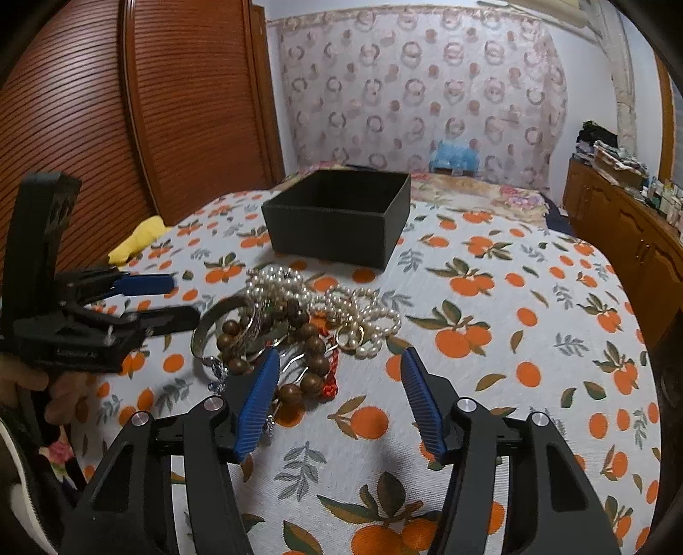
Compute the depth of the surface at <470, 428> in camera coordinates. 6.2cm.
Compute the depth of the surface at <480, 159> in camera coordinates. 166.6cm.
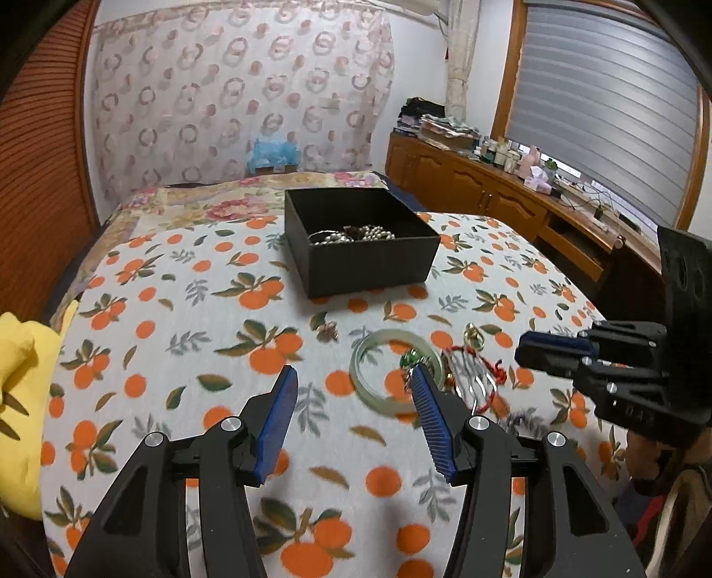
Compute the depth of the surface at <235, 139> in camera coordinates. 160.9cm.
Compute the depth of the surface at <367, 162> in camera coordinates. 210.5cm.
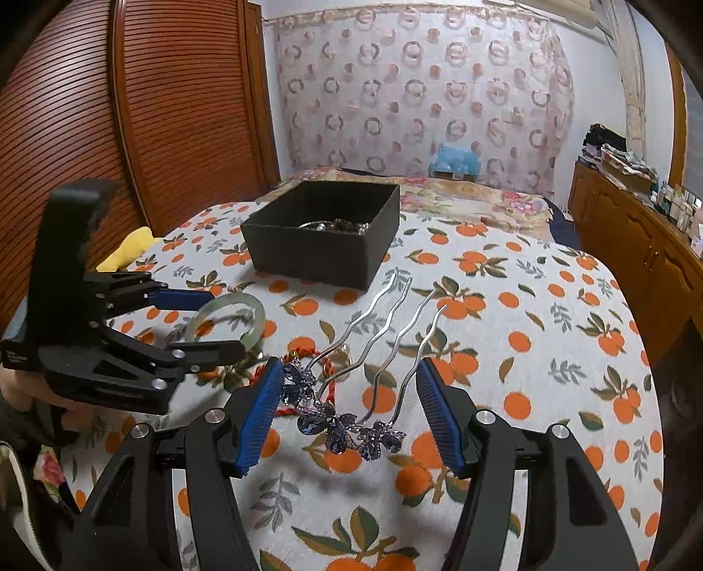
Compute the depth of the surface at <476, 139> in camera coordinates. 161.5cm.
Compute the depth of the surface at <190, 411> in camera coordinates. 15.8cm.
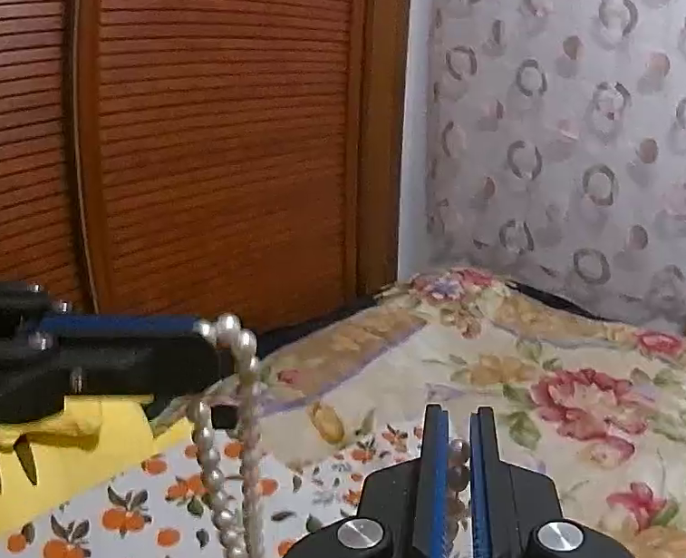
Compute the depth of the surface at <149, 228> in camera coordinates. 101.6cm.
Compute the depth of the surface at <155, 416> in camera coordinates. 94.7cm.
